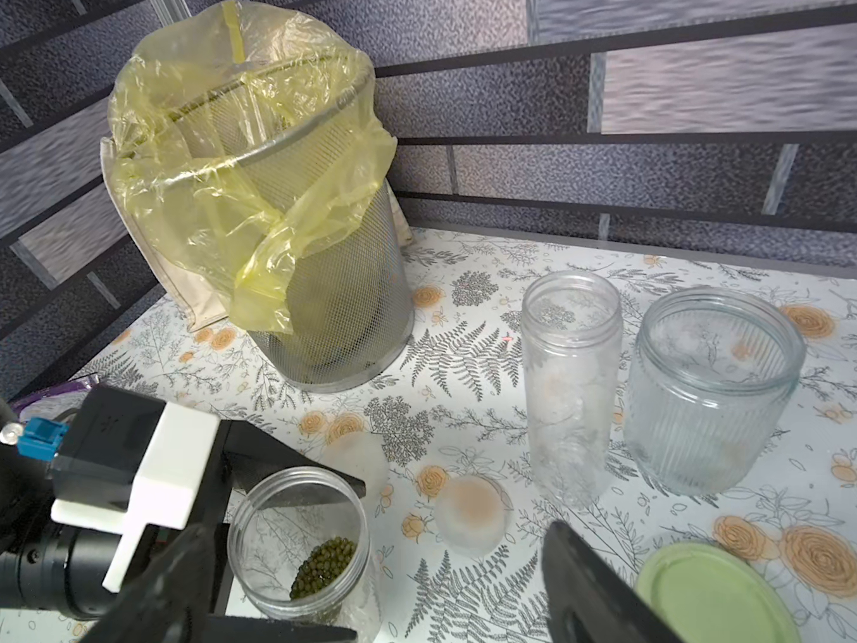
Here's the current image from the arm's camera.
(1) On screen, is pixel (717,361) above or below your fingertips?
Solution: Pixel (717,361) appears above the fingertips in the picture.
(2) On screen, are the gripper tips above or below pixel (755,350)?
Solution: The gripper tips appear below pixel (755,350) in the picture.
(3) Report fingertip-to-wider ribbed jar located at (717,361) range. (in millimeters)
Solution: Measured at the fingertips, my distance to the wider ribbed jar located at (717,361) is 254 mm.
